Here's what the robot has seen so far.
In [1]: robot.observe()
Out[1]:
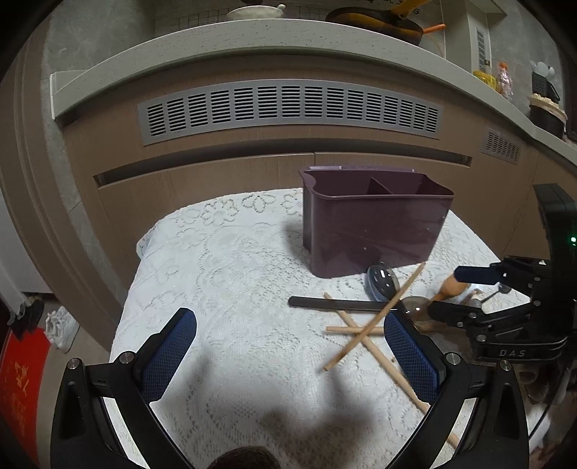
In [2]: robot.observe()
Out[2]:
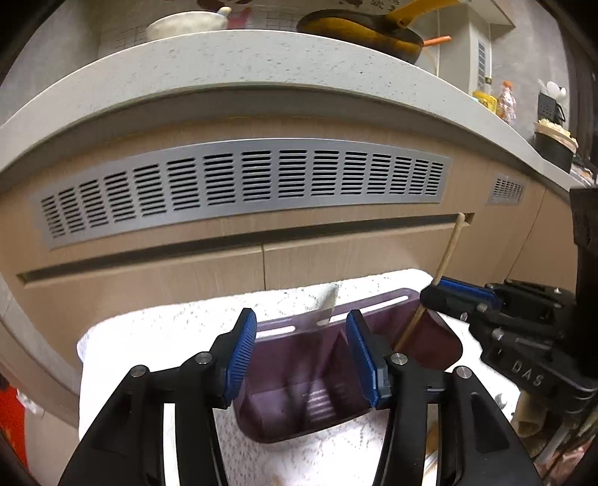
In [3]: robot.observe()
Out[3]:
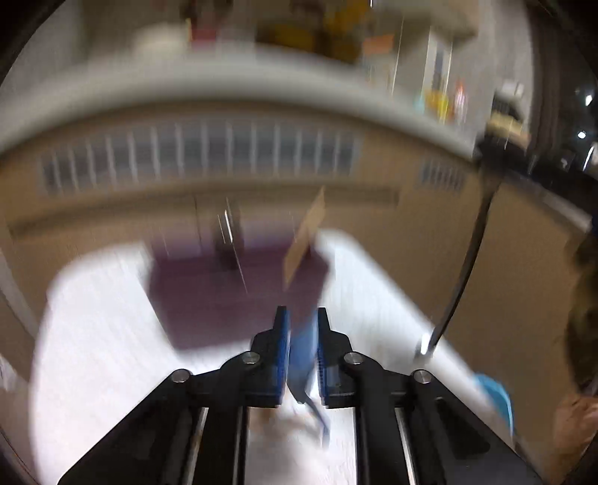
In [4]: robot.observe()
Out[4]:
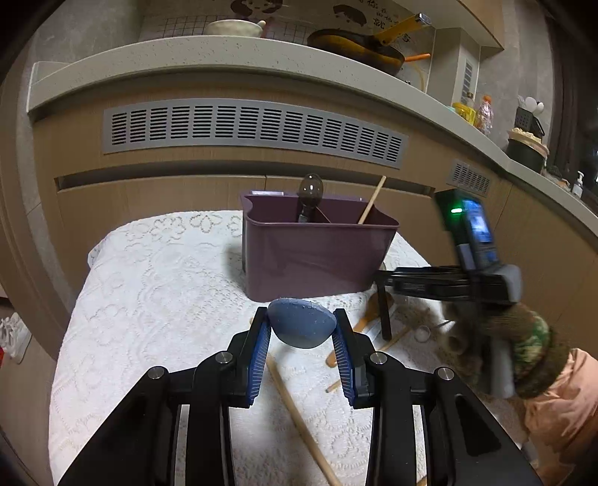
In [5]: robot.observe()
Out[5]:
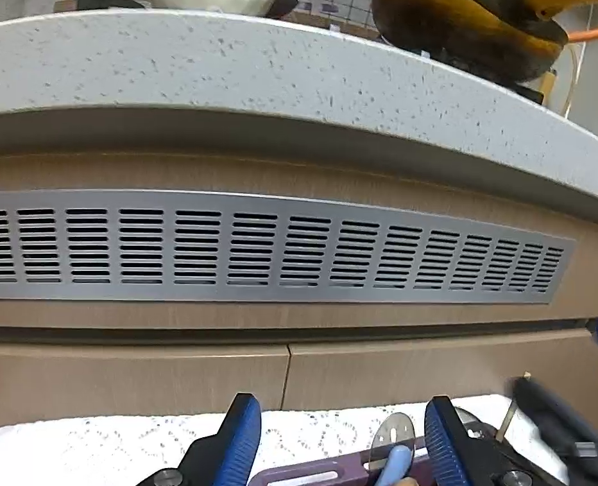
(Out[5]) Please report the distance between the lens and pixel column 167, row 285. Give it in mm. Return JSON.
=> {"answer_mm": 264}
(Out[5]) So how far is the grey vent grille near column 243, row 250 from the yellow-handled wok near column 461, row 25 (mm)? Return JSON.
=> {"answer_mm": 395}
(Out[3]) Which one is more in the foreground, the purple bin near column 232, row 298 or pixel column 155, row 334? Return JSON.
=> {"answer": "purple bin near column 232, row 298"}
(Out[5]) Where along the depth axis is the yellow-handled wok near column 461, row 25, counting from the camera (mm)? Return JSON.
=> {"answer_mm": 413}
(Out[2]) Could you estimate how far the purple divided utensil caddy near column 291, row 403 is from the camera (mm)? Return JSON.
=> {"answer_mm": 204}
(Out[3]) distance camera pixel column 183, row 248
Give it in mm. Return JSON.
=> {"answer_mm": 222}
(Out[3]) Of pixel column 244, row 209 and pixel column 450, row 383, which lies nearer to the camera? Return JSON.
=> {"answer": "pixel column 450, row 383"}
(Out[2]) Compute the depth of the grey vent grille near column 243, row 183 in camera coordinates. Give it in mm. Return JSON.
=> {"answer_mm": 224}
